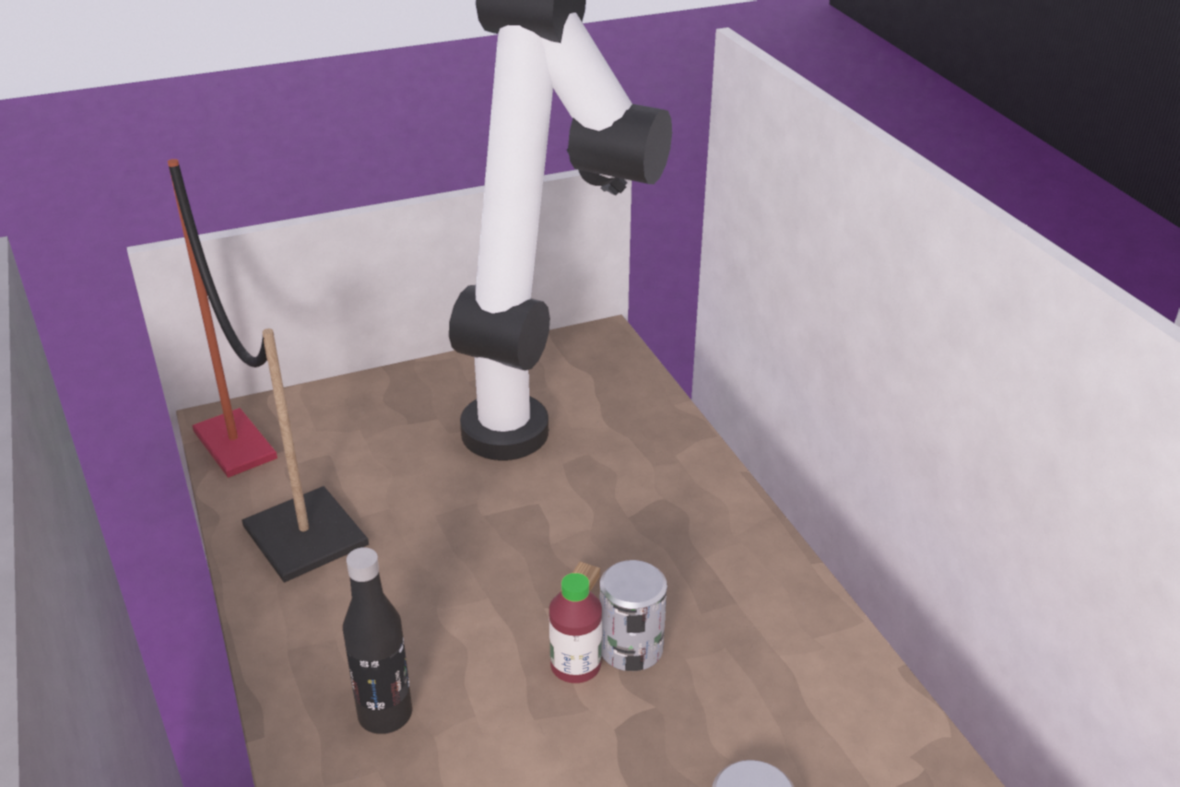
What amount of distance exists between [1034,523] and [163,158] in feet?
13.03

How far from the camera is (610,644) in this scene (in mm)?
1328

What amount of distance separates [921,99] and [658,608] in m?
4.23

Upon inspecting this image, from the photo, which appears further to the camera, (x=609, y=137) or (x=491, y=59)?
(x=491, y=59)

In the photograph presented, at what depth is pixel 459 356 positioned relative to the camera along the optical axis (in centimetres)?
186.5

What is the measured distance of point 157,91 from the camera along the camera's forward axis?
5063mm

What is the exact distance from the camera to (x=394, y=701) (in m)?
1.25

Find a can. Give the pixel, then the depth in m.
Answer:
[632, 615], 1.287 m

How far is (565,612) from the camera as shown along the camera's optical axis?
1280mm

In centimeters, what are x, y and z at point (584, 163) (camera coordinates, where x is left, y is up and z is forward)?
(0.8, 29.3, 150.5)

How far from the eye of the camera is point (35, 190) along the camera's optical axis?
168.97 inches

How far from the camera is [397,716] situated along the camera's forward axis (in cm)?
126.7

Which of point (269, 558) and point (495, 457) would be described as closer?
point (269, 558)

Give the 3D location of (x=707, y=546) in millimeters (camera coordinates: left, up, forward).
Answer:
(-150, -196, 1513)

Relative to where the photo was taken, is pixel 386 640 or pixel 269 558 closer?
pixel 386 640

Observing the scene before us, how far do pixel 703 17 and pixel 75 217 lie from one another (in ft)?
10.53

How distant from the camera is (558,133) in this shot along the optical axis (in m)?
4.72

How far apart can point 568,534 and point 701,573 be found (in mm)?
181
